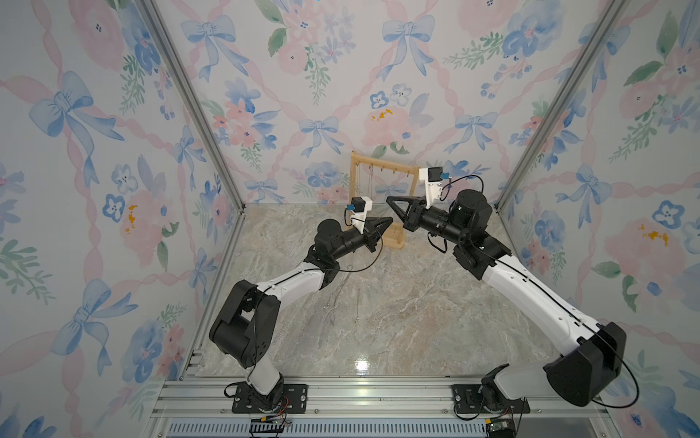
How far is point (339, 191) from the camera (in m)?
1.219
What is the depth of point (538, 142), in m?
0.988
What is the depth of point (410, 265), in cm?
103.9
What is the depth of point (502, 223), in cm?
123.7
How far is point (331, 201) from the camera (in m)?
1.258
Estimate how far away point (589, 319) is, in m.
0.436
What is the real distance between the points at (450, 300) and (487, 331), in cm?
14.6
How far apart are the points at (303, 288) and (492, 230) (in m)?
0.902
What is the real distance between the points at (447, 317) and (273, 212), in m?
0.822
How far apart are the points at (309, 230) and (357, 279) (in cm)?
30.2
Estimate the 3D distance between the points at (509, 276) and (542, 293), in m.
0.056
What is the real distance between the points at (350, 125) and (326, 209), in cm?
39.0
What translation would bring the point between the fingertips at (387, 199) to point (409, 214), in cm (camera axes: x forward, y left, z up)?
-4.2, -4.6, -4.2
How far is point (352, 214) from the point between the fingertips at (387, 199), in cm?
9.5
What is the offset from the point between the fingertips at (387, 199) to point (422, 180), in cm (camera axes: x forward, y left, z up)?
-7.1, -6.8, 3.2
